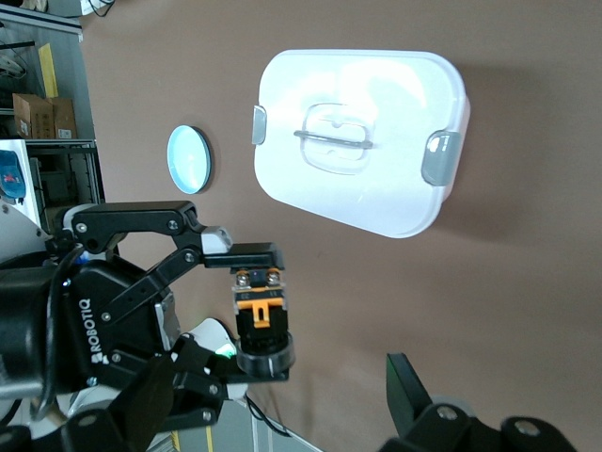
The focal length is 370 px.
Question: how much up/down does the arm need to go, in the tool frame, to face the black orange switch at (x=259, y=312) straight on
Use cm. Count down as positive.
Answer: -1.2

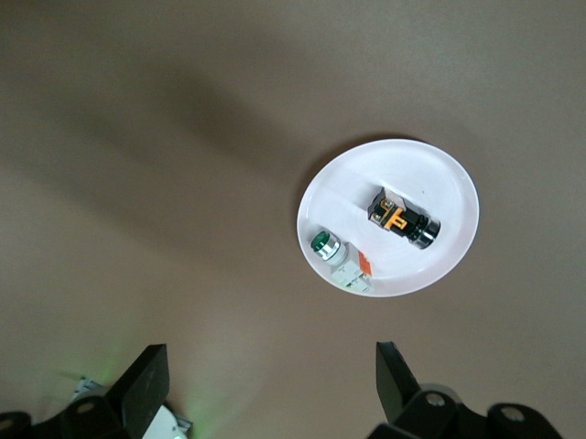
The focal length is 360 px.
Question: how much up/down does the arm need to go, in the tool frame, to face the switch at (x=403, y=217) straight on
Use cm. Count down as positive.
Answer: -4.2

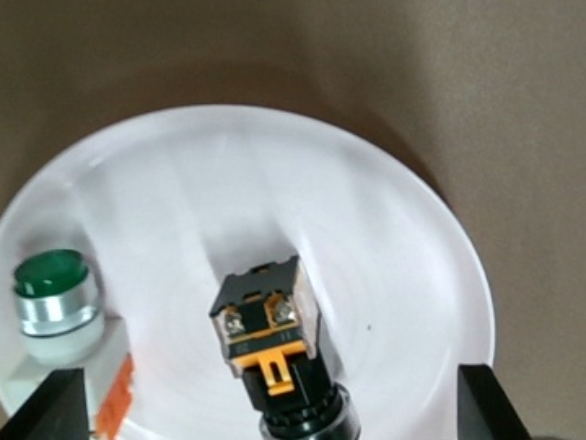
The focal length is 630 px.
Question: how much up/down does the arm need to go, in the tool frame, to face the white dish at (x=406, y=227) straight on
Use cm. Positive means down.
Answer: -2.4

